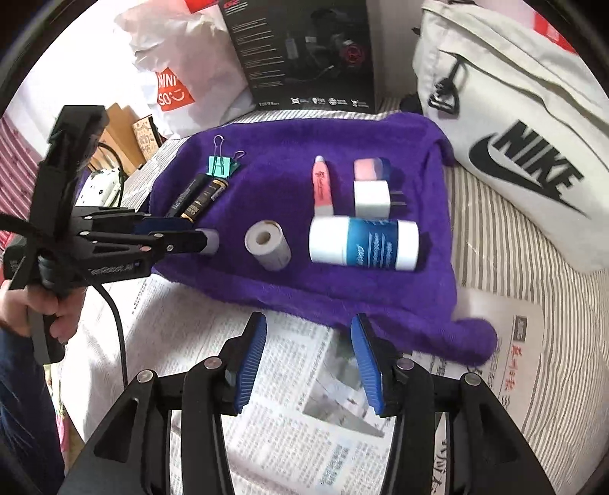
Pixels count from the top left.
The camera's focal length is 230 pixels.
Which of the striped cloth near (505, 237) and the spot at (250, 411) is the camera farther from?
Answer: the striped cloth near (505, 237)
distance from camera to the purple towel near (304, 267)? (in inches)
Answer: 7.4 in
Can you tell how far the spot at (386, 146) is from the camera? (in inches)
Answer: 8.8 in
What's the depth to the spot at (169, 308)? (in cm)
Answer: 20.1 cm
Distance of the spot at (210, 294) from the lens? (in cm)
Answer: 19.0 cm
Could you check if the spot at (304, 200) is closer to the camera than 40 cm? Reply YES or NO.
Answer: YES
